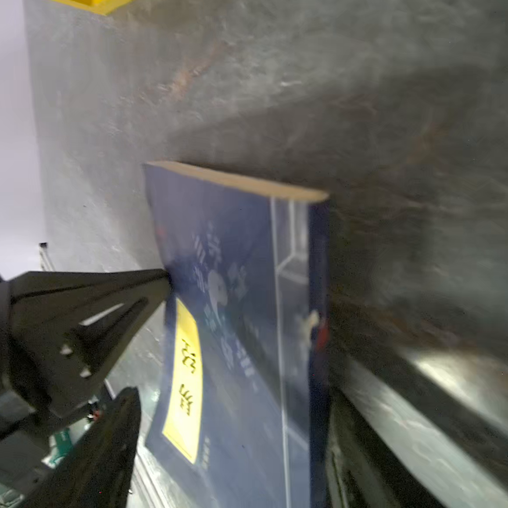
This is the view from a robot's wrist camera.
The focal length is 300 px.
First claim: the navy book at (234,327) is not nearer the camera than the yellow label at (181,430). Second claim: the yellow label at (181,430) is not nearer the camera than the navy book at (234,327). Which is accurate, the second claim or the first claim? the second claim
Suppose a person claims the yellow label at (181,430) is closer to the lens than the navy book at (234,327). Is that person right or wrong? wrong
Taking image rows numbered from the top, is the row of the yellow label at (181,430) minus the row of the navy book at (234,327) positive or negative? positive
